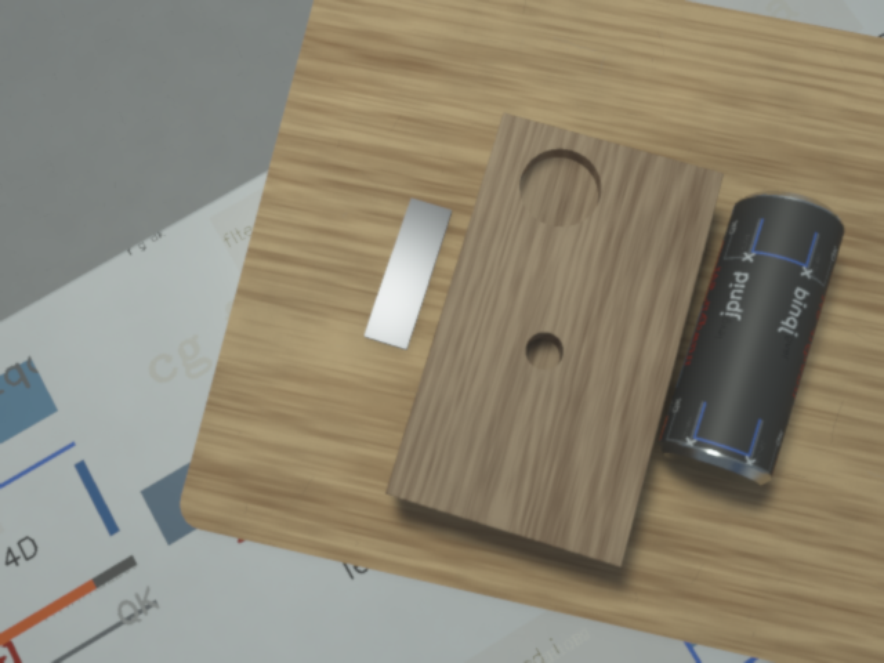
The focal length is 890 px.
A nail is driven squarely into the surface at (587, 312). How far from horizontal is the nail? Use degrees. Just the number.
90

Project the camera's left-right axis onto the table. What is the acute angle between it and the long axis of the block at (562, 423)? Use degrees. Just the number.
73

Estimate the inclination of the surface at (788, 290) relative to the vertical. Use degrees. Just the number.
84

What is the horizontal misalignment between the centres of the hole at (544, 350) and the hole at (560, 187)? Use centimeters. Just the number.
8

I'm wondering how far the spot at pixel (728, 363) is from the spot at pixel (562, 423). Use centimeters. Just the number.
8

